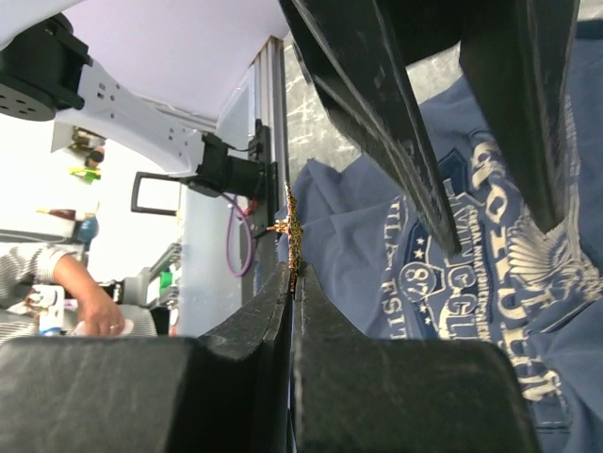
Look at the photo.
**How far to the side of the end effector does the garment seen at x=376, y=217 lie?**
right 3 in

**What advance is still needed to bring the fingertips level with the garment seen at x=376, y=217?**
7 in

